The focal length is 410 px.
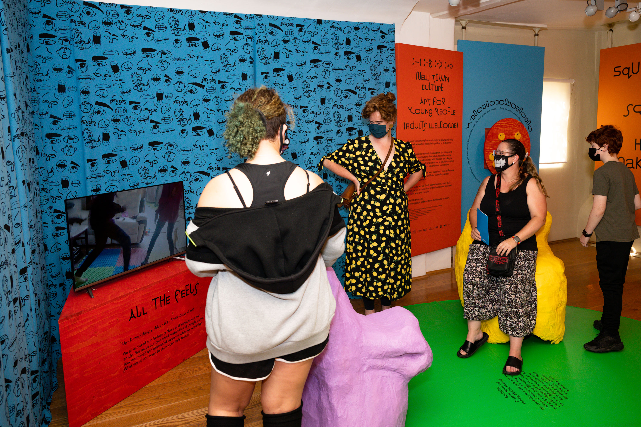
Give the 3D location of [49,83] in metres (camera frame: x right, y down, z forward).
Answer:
(-1.84, -0.88, 2.79)

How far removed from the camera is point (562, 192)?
6016mm

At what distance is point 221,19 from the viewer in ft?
10.9

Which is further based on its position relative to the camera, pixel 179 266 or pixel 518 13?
pixel 518 13

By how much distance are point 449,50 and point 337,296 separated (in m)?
3.74

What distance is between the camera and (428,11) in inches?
173

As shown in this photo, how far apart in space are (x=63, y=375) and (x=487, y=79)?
5.04m

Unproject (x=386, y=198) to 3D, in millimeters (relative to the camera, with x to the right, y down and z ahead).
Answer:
(503, -117, 3139)

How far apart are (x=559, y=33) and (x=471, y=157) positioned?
2.43 m

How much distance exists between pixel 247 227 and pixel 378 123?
6.70 ft

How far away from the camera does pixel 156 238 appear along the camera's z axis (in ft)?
9.92

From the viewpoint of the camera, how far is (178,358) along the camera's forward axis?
3021mm

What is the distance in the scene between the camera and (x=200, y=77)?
10.8 feet

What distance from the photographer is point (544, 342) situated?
312cm

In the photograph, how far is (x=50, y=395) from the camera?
8.71 feet

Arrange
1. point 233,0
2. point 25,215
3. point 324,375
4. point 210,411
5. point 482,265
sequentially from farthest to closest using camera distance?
1. point 233,0
2. point 482,265
3. point 25,215
4. point 324,375
5. point 210,411

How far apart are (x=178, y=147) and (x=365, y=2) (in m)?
2.20

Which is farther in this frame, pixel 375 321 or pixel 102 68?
pixel 102 68

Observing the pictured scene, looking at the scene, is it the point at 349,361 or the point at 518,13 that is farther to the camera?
the point at 518,13

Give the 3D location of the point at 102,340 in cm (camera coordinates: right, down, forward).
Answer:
(-131, 76, 246)

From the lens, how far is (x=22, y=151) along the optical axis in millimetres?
2289

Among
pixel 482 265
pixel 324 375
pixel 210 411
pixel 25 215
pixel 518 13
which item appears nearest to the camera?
pixel 210 411

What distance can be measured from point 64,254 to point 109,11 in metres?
1.76
